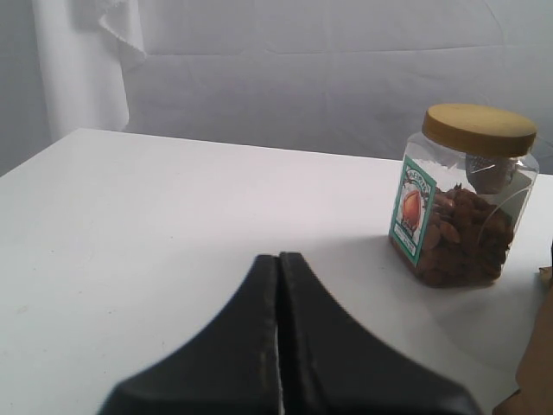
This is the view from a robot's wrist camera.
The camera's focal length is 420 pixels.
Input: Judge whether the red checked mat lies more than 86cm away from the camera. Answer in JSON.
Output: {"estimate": null}
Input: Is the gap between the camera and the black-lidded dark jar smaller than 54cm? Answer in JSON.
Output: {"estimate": null}
Input: Find a nut jar. Give the pixel, then the depth in centimeters. Answer in JSON.
Output: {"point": [462, 194], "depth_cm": 35.0}
